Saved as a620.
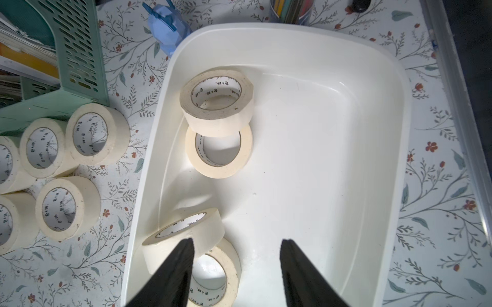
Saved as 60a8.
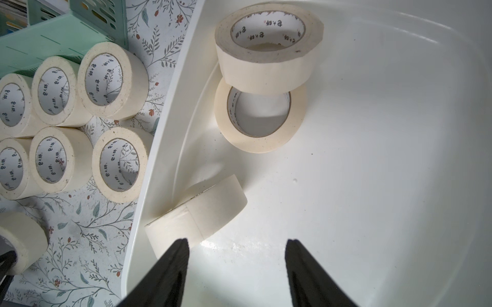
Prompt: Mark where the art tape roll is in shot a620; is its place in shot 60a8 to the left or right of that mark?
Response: Left

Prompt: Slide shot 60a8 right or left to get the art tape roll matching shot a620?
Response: Right

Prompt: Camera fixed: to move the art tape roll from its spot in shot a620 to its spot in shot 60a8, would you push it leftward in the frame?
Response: Yes

